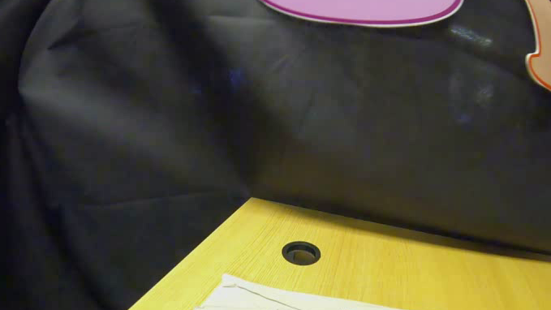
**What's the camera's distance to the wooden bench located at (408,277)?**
29.7 cm

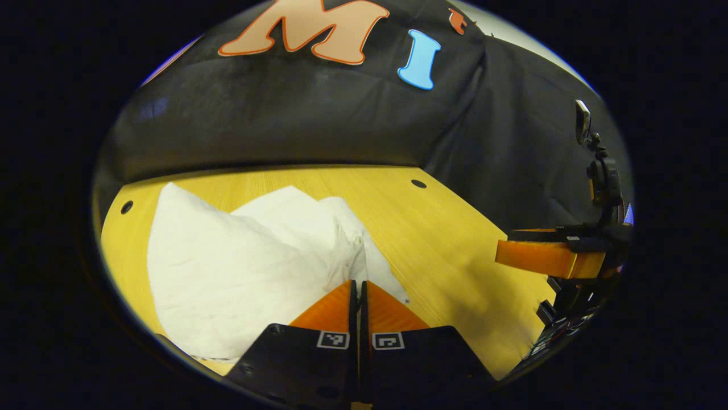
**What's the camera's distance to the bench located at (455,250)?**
32.9 cm

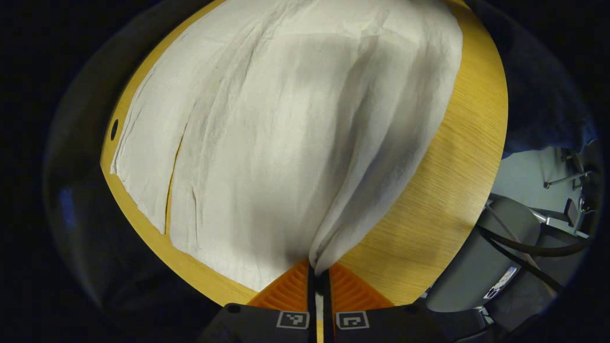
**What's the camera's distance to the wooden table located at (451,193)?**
11.2 cm

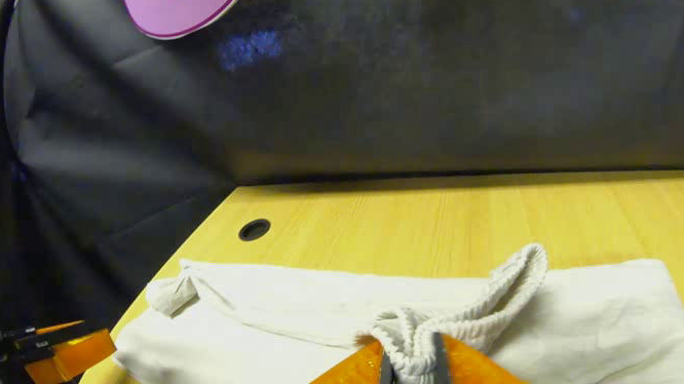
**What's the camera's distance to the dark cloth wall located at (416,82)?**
40.0 cm

